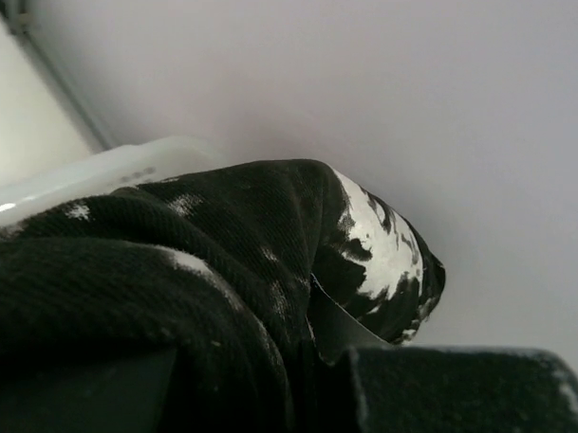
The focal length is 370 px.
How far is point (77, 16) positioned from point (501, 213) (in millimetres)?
416

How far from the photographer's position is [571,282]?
0.18m

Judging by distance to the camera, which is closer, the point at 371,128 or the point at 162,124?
the point at 371,128

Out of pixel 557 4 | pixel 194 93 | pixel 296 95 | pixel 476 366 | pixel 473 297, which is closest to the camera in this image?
pixel 476 366

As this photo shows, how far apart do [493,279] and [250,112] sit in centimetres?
19.6

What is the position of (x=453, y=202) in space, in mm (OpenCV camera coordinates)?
(90, -8, 203)

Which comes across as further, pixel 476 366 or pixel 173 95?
pixel 173 95

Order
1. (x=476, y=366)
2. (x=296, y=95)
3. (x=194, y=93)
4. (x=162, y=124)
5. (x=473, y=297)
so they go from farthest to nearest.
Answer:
(x=162, y=124)
(x=194, y=93)
(x=296, y=95)
(x=473, y=297)
(x=476, y=366)

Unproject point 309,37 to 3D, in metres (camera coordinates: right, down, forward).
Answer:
(0.012, -0.105, 0.217)

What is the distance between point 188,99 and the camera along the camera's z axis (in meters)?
0.32

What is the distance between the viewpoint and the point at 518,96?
162 mm

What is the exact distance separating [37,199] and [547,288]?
27.7 centimetres

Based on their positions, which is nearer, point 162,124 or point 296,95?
point 296,95

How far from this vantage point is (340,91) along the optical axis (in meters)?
0.22

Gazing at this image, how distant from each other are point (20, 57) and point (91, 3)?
0.08 metres

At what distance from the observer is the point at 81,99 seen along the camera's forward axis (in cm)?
36.0

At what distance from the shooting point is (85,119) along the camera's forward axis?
1.155 feet

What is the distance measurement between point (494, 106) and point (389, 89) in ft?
0.18

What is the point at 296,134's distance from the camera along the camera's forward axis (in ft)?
0.84

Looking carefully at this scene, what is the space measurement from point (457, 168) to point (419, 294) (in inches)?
2.71

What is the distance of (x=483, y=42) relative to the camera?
0.16 meters

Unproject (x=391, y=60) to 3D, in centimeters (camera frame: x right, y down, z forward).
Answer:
(5.3, -8.1, 19.2)

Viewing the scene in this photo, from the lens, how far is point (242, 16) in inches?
9.58
